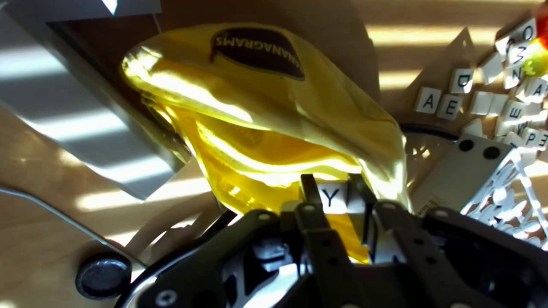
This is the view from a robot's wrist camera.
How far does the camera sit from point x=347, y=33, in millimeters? 202
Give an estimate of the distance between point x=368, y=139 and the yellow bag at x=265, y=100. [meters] 0.059
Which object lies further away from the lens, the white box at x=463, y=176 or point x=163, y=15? white box at x=463, y=176
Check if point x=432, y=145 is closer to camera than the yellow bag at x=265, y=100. No.
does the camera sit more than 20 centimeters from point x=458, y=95 Yes.
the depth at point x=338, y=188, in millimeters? 167
